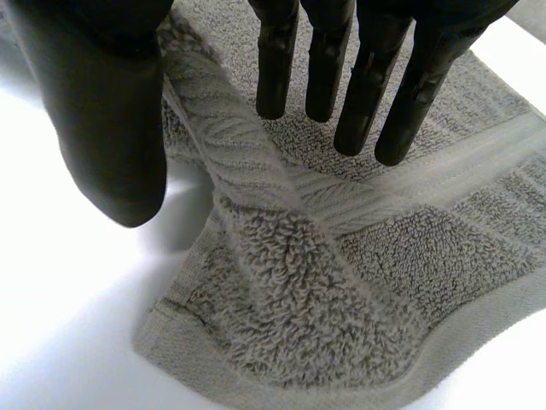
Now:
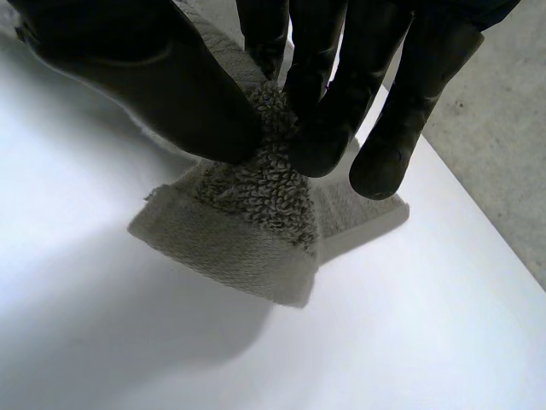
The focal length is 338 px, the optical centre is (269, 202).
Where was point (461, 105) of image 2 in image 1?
out of view
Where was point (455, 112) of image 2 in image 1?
out of view
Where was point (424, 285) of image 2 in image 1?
out of view
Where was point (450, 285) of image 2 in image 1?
out of view
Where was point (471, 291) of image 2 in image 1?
out of view
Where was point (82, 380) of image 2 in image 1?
out of view
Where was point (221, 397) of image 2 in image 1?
out of view
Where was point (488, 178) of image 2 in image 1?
out of view
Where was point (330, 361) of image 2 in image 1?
out of view
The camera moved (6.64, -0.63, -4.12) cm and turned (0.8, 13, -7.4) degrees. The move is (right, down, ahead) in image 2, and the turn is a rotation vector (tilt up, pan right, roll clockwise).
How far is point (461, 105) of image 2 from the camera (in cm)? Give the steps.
In image 1: out of view, so can't triangulate
Depth by eye ≈ 56.3 cm
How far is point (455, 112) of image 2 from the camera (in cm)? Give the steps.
In image 1: out of view, so can't triangulate
Depth by eye ≈ 57.0 cm
